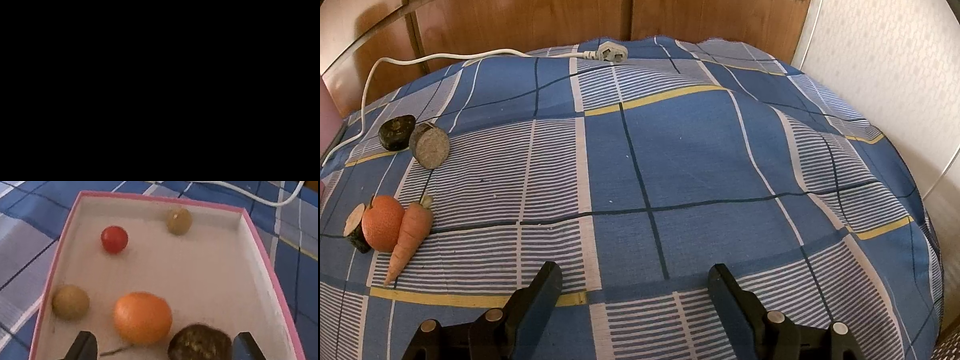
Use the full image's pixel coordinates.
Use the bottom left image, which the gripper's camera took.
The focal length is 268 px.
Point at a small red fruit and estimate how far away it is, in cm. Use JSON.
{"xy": [115, 239], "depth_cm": 24.7}
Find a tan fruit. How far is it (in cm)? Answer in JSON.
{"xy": [70, 303], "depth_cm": 18.9}
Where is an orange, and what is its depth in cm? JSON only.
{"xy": [143, 317], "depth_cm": 17.6}
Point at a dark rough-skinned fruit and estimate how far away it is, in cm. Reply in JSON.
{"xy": [200, 352], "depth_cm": 17.3}
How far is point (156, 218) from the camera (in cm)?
29.5
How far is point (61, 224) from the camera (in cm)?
27.9
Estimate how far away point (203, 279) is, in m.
0.25
